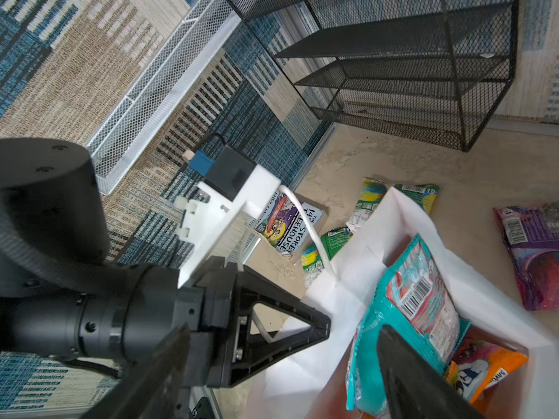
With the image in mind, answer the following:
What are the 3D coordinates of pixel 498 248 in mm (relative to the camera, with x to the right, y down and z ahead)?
(310, 51, 330)

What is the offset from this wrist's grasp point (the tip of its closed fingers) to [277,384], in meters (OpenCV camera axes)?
(-0.002, 0.073, 0.083)

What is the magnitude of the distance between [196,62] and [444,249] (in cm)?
44.8

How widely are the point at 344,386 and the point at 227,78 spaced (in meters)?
0.555

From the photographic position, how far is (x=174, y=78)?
426mm

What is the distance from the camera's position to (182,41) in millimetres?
422

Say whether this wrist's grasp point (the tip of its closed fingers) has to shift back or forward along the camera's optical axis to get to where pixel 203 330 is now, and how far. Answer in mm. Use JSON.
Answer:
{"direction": "forward", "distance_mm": 33}

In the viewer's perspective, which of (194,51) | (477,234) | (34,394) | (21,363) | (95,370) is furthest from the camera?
(34,394)

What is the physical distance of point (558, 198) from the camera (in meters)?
0.314

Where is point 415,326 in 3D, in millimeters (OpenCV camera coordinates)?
(101, 81, 174)

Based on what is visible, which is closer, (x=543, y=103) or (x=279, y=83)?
(x=543, y=103)

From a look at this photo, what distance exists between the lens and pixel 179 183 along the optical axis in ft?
1.801

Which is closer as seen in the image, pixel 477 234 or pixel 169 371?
pixel 169 371

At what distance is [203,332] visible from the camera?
0.125 m

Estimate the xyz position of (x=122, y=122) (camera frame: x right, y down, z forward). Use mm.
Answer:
(-276, -143, 416)

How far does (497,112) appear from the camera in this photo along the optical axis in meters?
0.412

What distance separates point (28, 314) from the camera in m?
0.133

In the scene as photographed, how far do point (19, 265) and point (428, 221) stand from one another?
23.6cm

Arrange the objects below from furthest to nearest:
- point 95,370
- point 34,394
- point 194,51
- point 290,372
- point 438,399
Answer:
point 34,394 → point 194,51 → point 290,372 → point 95,370 → point 438,399

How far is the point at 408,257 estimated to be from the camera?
172 millimetres

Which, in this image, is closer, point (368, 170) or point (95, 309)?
point (95, 309)

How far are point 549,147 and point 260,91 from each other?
537 millimetres

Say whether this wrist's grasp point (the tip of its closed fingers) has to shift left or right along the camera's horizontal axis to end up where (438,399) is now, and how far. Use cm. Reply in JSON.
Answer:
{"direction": "right", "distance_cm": 4.1}

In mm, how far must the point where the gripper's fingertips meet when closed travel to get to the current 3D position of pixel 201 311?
50

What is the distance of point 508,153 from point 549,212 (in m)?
0.120

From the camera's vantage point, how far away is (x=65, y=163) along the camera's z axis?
0.387ft

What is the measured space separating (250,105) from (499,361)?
22.90 inches
